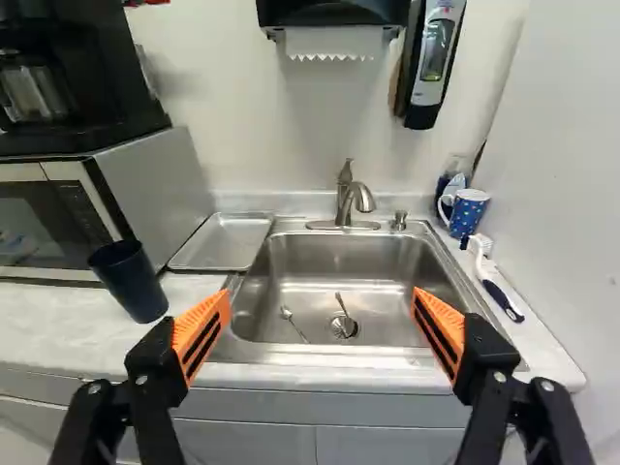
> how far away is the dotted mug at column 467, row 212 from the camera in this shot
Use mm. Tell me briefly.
Its depth is about 640 mm.
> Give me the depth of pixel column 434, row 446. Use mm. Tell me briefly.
517 mm or so.
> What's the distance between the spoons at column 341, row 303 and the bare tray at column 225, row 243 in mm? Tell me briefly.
Approximately 414 mm.
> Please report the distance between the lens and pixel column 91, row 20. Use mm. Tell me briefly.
Approximately 375 mm.
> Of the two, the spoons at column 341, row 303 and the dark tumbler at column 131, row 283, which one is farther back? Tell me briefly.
the spoons
